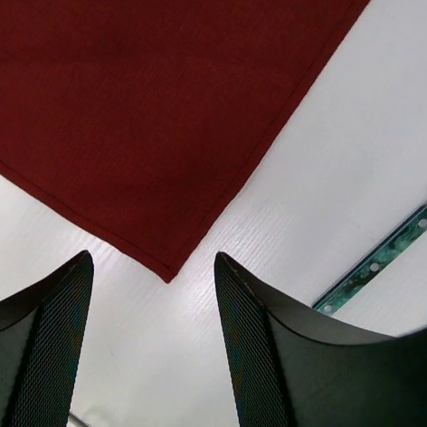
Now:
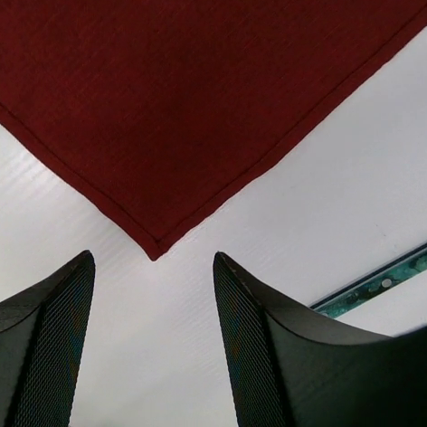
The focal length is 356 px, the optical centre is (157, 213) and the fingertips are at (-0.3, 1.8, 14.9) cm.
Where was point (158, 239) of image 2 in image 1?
[168, 265]
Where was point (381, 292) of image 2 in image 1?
[373, 277]
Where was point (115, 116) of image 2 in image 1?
[116, 178]
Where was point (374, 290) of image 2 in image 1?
[365, 276]
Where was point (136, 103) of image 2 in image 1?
[129, 166]
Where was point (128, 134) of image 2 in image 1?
[128, 189]
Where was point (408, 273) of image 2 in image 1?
[391, 255]
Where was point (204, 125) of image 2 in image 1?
[181, 170]
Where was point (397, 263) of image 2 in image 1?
[379, 248]
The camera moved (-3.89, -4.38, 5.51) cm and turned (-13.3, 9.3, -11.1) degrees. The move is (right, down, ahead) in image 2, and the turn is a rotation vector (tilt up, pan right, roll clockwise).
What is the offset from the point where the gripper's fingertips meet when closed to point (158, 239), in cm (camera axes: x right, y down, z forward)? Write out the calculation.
Match in image 1: (168, 265)
Lens distortion: small
Without the rotation = (168, 265) rotated by (13.3, -9.3, 11.1) degrees = (108, 178)
Disparity in y = 178 - 239 = -61 px
Pixels from centre = 178 - 213 = -35 px
Depth = (focal length × move down - pixels from centre × move ahead) / disparity = (356 × (-4.38) - (-35) × 5.51) / (-61) = (-1559.28 - (-192.85)) / (-61) = -1366.43 / (-61) = 22.4 cm
Right of the camera = (x - centre x) × depth / focal length = (158 - 157) × 22.4 / 356 = 0.1 cm
Down from the camera = (y - centre y) × depth / focal length = (239 - 213) × 22.4 / 356 = 1.6 cm
Offset = (right, down, depth) - fingertips = (0.1, 1.6, 22.4) - (-0.3, 1.8, 14.9) = (0.4, -0.2, 7.5) cm
Between the fingers? no
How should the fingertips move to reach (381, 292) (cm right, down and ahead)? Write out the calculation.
Match in image 1: (373, 277)
Lens distortion: small
Without the rotation = (373, 277) rotated by (13.3, -9.3, 11.1) degrees = (290, 223)
Disparity in x = 290 - 381 = -91 px
Pixels from centre = 290 - 157 = 133 px
Depth = (focal length × move right - pixels from centre × move ahead) / disparity = (356 × (-3.89) - 133 × 5.51) / (-91) = (-1384.84 - 732.83) / (-91) = -2117.67 / (-91) = 23.3 cm
Right of the camera ≈ 14.9 cm
Down from the camera ≈ 5.2 cm
Offset = (right, down, depth) - fingertips = (14.9, 5.2, 23.3) - (-0.3, 1.8, 14.9) = (15.2, 3.4, 8.4) cm
Between the fingers? no
